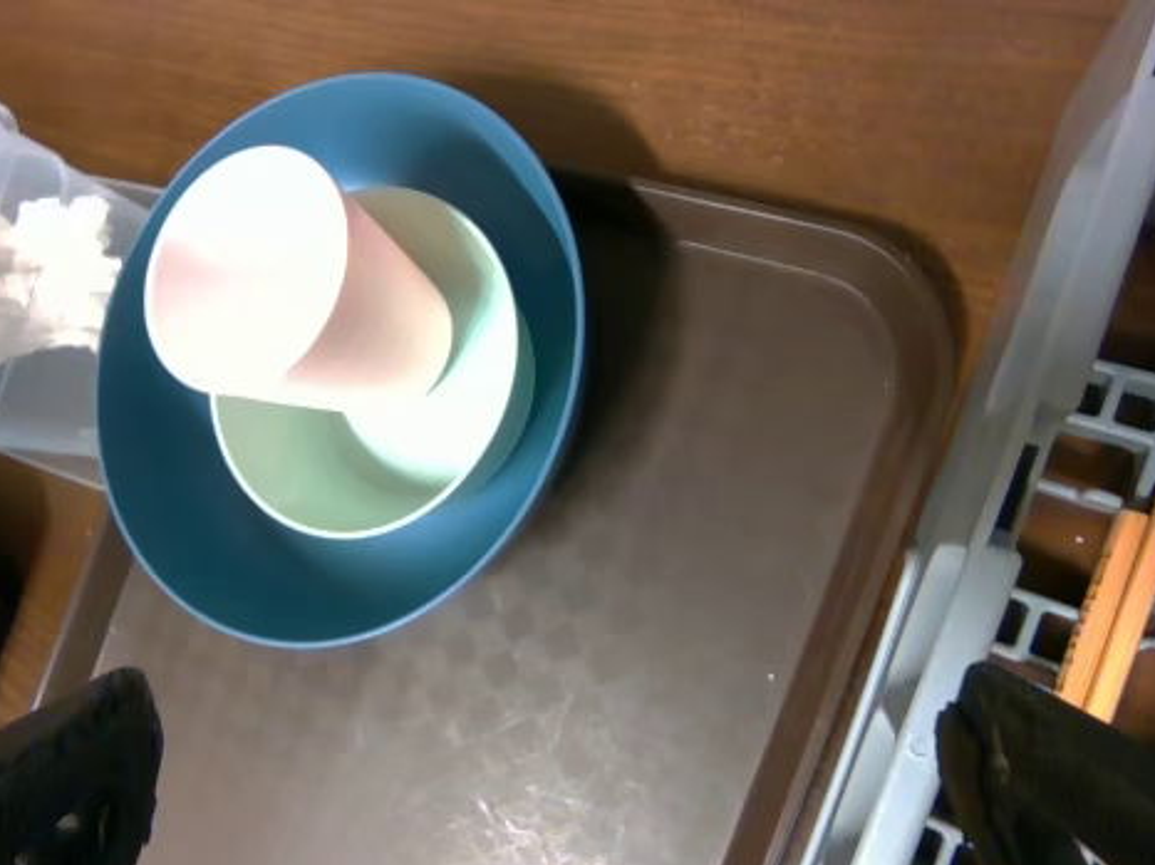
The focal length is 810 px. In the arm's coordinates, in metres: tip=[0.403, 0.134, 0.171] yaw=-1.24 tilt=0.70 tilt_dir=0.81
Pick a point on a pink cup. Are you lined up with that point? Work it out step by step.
Pink cup: pixel (293, 311)
Where the gripper would land if lowered straight down: (743, 645)
Gap right in the image ≈ -0.108 m
Gap up in the image ≈ 0.094 m
Image right, in the arm's axes = (cos(yaw), sin(yaw)) = (cos(-1.24), sin(-1.24)) = (0.325, -0.946)
Image up, in the arm's axes = (-sin(yaw), cos(yaw)) = (0.946, 0.325)
Move = gap right × image right + gap up × image up = -0.108 × (0.325, -0.946) + 0.094 × (0.946, 0.325) = (0.054, 0.133) m
Goal = tip + move = (0.403, 0.134) + (0.054, 0.133) = (0.457, 0.267) m
Length of the move = √(0.054² + 0.133²) = 0.144 m
Lined up (within 0.02 m)? 0.144 ≥ 0.02, so no
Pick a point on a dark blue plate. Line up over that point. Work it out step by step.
Dark blue plate: pixel (293, 591)
Where the gripper would land if lowered straight down: (743, 645)
Gap right in the image ≈ -0.157 m
Gap up in the image ≈ 0.016 m
Image right, in the arm's axes = (cos(yaw), sin(yaw)) = (cos(-1.24), sin(-1.24)) = (0.325, -0.946)
Image up, in the arm's axes = (-sin(yaw), cos(yaw)) = (0.946, 0.325)
Move = gap right × image right + gap up × image up = -0.157 × (0.325, -0.946) + 0.016 × (0.946, 0.325) = (-0.036, 0.154) m
Goal = tip + move = (0.403, 0.134) + (-0.036, 0.154) = (0.367, 0.288) m
Length of the move = √((-0.036)² + 0.154²) = 0.158 m
Lined up to begin with (within 0.02 m)? 0.158 ≥ 0.02, so no
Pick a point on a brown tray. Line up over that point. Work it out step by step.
Brown tray: pixel (571, 739)
Where the gripper would land if lowered straight down: (743, 645)
Gap right in the image ≈ -0.059 m
Gap up in the image ≈ -0.033 m
Image right, in the arm's axes = (cos(yaw), sin(yaw)) = (cos(-1.24), sin(-1.24)) = (0.325, -0.946)
Image up, in the arm's axes = (-sin(yaw), cos(yaw)) = (0.946, 0.325)
Move = gap right × image right + gap up × image up = -0.059 × (0.325, -0.946) + (-0.033) × (0.946, 0.325) = (-0.050, 0.045) m
Goal = tip + move = (0.403, 0.134) + (-0.050, 0.045) = (0.353, 0.179) m
Length of the move = √((-0.050)² + 0.045²) = 0.067 m
Lined up to begin with (within 0.02 m)? 0.067 ≥ 0.02, so no
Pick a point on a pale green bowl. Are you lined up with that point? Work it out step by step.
Pale green bowl: pixel (343, 474)
Where the gripper would land if lowered straight down: (743, 645)
Gap right in the image ≈ -0.141 m
Gap up in the image ≈ 0.059 m
Image right, in the arm's axes = (cos(yaw), sin(yaw)) = (cos(-1.24), sin(-1.24)) = (0.325, -0.946)
Image up, in the arm's axes = (-sin(yaw), cos(yaw)) = (0.946, 0.325)
Move = gap right × image right + gap up × image up = -0.141 × (0.325, -0.946) + 0.059 × (0.946, 0.325) = (0.010, 0.153) m
Goal = tip + move = (0.403, 0.134) + (0.010, 0.153) = (0.413, 0.287) m
Length of the move = √(0.010² + 0.153²) = 0.153 m
Lined up (within 0.02 m)? 0.153 ≥ 0.02, so no
